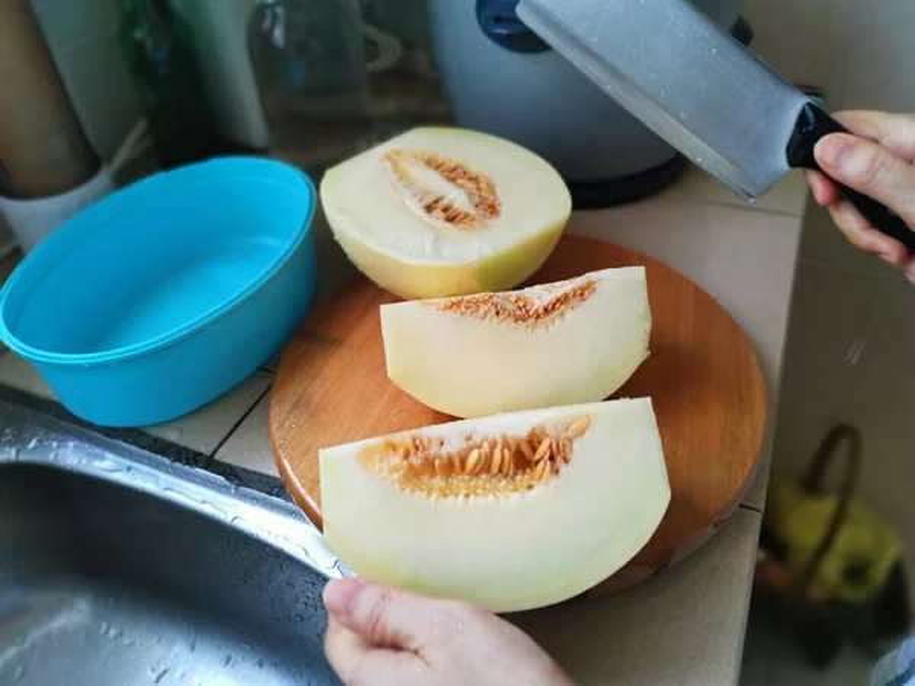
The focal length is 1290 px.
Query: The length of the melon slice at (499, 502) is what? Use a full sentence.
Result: The real-world length of the melon slice at (499, 502) comes to approximately 15.9 cm.
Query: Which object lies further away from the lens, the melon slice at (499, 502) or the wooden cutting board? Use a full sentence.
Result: Between the melon slice at (499, 502) and the wooden cutting board, the object deeper in the scene is the wooden cutting board.
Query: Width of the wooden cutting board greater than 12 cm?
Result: Yes.
